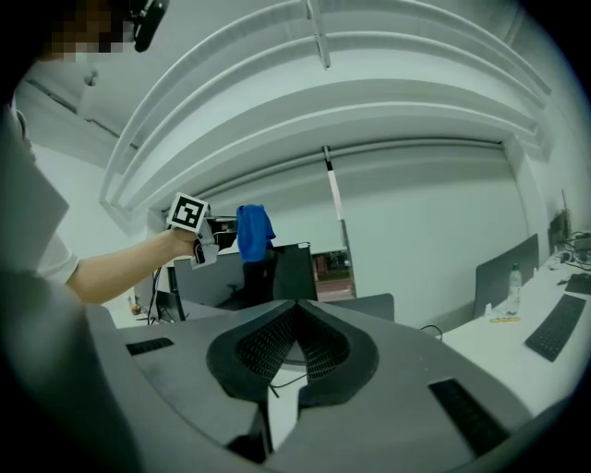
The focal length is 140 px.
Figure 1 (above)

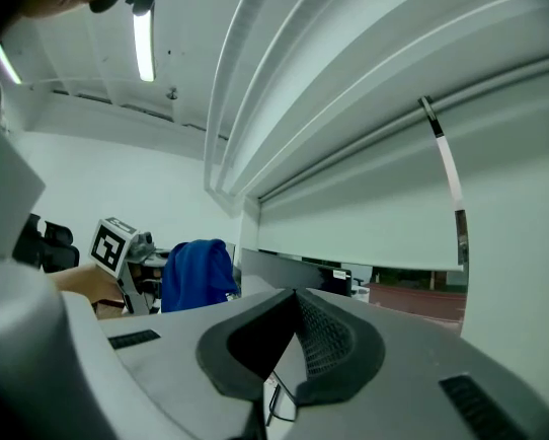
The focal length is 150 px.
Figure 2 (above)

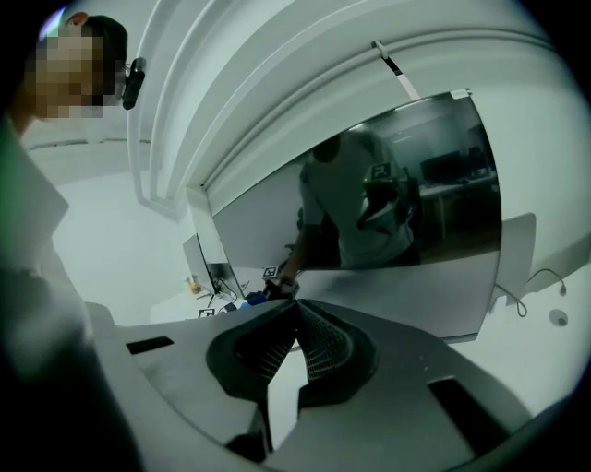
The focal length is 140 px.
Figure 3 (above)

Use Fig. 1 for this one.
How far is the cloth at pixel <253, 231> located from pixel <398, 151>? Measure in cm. 98.7
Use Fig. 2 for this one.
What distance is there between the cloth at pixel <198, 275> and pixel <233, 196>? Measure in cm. 255.7
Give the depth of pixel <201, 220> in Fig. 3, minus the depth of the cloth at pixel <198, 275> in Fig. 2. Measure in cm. 108.8
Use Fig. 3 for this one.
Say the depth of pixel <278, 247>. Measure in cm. 28.7
